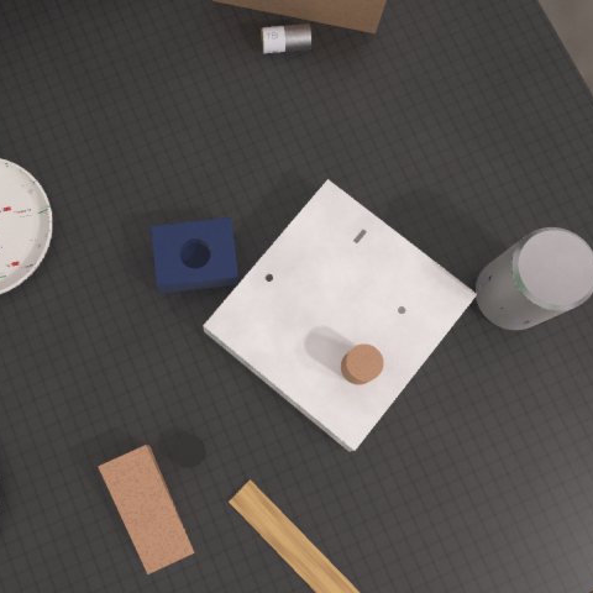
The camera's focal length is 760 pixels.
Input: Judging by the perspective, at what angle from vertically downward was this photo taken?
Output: 13°
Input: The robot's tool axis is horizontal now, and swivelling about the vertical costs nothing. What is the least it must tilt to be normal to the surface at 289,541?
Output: 90°
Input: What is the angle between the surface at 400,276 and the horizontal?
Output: 0°
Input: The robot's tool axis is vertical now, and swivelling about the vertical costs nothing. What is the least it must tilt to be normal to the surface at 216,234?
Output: 0°
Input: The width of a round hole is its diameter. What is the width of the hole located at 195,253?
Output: 3.0 cm
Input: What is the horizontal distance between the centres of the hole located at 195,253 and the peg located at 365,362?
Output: 18.8 cm
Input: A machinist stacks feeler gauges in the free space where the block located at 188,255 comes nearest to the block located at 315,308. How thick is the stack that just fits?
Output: 0.5 cm
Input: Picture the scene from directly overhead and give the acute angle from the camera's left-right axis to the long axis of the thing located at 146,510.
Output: 65°
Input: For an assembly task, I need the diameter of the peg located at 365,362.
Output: 3.3 cm
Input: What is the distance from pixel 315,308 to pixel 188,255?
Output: 13.6 cm
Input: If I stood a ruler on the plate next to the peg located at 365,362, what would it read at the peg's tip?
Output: 3.7 cm
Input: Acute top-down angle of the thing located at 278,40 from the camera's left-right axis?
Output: 6°
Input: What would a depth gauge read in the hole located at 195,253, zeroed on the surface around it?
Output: 1.7 cm
